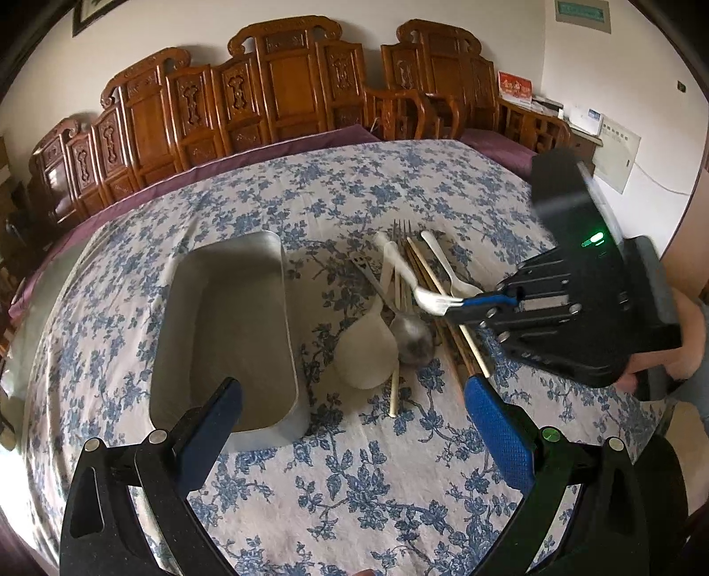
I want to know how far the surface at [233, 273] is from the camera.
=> The surface at [233, 273] sits about 30.1 cm away.
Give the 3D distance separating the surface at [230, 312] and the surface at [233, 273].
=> It's about 5.3 cm.
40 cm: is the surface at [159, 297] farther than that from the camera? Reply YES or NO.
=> NO
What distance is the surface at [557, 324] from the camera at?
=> It's about 12.8 cm away.
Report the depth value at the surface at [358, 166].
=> The camera is 51.2 cm from the surface at [358, 166].
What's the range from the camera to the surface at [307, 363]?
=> It's roughly 23.6 cm from the lens.
